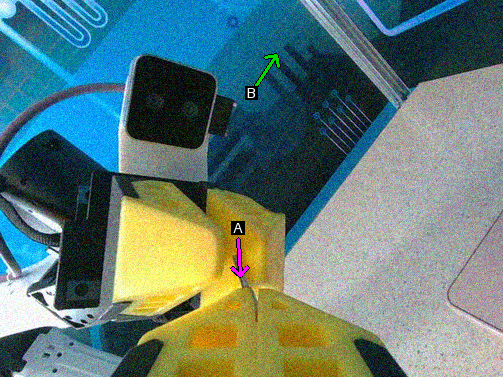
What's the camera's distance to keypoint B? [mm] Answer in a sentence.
Along the camera's viewing axis, keypoint B is 732 millimetres out.
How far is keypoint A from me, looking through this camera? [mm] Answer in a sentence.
The distance from the camera to keypoint A comes out to 105 millimetres.
